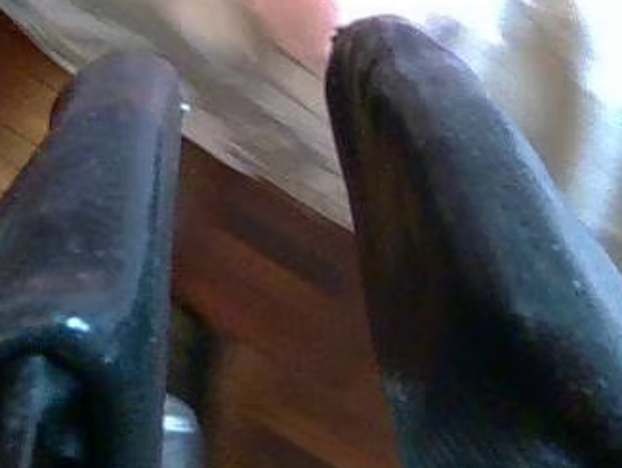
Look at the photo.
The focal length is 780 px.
the point at (111, 195) vs the point at (567, 127) farther: The point at (567, 127)
camera-to-point at (491, 228) distance: 62 mm
the point at (441, 138) distance to camera: 69 mm
the point at (126, 226) distance from the point at (409, 136): 27 mm
sensor-to-point at (409, 136) distance: 71 mm
the point at (126, 226) depth: 62 mm
lens-to-point at (435, 83) distance: 76 mm
